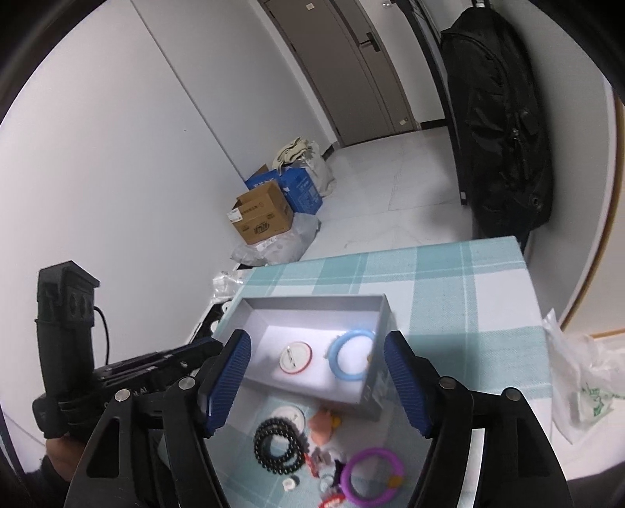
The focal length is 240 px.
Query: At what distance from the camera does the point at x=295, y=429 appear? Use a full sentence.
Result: The range from the camera to the point at x=295, y=429 is 18.9 centimetres.
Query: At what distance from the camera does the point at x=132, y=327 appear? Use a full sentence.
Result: The range from the camera to the point at x=132, y=327 is 75.9 centimetres.
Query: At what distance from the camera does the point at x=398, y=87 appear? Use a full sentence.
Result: The range from the camera to the point at x=398, y=87 is 176.2 centimetres.
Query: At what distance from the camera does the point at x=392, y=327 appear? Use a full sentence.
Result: The range from the camera to the point at x=392, y=327 is 21.0 centimetres.
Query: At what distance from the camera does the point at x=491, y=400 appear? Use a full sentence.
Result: The range from the camera to the point at x=491, y=400 is 5.8 centimetres.
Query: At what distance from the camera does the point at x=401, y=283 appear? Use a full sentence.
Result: The range from the camera to the point at x=401, y=283 is 27.8 centimetres.
